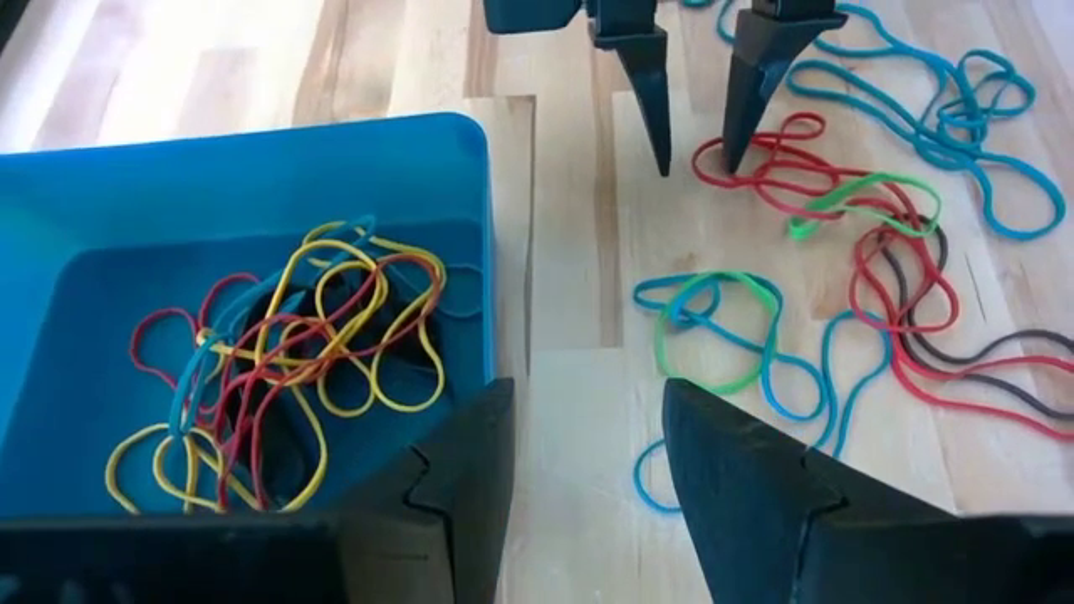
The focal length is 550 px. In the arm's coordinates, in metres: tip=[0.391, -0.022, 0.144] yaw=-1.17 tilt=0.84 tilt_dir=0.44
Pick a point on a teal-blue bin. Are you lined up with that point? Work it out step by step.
Teal-blue bin: at (136, 220)
Where the gripper would land if it went straight down: (583, 503)
Offset right in the picture ≈ -0.217 m
Offset up in the picture ≈ 0.130 m
Picture right, in the arm's axes = (cos(yaw), sin(yaw)) = (cos(-1.17), sin(-1.17)) = (0.390, -0.921)
Picture up, in the arm's axes = (-sin(yaw), cos(yaw)) = (0.921, 0.390)
Move = offset right × picture right + offset up × picture up = -0.217 × (0.390, -0.921) + 0.130 × (0.921, 0.390) = (0.035, 0.251) m
Target = tip + move = (0.391, -0.022) + (0.035, 0.251) = (0.426, 0.229) m
Distance to move = √(0.035² + 0.251²) = 0.253 m
Lined up (within 0.02 m)? 0.253 ≥ 0.02, so no
